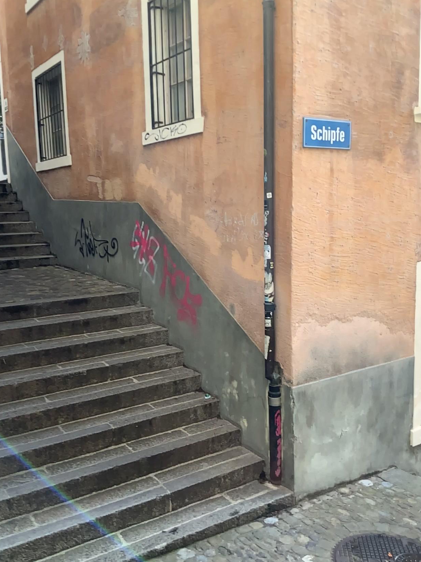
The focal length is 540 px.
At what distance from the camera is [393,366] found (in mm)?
4972

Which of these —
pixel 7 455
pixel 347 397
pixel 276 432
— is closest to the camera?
pixel 7 455

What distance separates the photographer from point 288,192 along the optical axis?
407 cm

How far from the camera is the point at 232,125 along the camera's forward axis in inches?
178

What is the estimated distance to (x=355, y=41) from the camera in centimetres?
428

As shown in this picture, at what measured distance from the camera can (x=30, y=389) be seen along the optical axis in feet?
14.9

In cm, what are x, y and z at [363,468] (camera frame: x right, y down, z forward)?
(136, 167, 484)

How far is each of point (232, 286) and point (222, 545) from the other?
202 cm

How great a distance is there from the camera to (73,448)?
4190 mm

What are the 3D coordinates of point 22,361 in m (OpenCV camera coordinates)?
(-1.67, 0.72, 4.81)

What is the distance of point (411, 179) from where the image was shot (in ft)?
16.1

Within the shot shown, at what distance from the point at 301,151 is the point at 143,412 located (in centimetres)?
254

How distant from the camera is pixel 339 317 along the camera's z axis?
4.49 metres

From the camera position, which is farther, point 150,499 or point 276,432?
point 276,432

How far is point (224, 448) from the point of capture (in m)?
4.60

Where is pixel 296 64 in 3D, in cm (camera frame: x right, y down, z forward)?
(62, -157, 399)

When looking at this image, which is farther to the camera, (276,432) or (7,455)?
(276,432)

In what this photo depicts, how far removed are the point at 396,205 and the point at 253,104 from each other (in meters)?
1.56

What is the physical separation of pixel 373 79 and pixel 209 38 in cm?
142

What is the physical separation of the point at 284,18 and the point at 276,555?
12.1 ft

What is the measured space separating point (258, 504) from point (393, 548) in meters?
1.00

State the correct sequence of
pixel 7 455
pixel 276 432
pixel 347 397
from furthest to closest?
pixel 347 397 > pixel 276 432 > pixel 7 455
